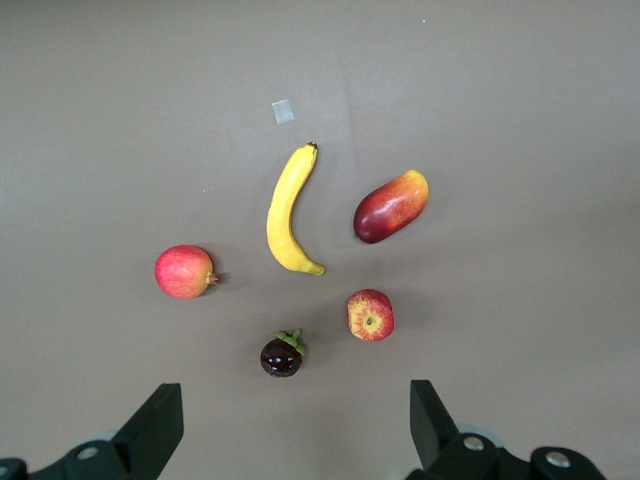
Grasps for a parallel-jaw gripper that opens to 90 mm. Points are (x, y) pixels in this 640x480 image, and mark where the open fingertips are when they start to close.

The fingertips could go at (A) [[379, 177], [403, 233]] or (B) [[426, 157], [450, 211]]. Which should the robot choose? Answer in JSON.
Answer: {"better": "A", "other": "misses"}

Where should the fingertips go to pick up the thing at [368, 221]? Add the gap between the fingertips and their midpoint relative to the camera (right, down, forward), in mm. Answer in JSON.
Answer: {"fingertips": [[374, 181], [404, 232]], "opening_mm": 84, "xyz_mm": [93, -52, 541]}

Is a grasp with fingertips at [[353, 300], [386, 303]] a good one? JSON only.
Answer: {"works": false, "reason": "too_narrow"}

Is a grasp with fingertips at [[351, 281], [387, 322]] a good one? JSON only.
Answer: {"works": false, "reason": "finger_hits_object"}

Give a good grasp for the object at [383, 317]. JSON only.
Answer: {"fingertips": [[341, 314], [397, 312]]}

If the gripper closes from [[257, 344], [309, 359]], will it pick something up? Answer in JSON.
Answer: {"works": true}

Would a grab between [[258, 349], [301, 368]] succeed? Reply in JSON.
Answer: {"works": true}

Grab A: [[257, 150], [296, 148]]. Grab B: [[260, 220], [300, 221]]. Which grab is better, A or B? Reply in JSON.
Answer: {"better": "B", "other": "finger_hits_object"}

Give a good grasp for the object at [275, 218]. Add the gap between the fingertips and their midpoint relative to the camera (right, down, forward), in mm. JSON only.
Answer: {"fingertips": [[263, 213], [300, 211]], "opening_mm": 55, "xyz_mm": [-60, -46, 566]}

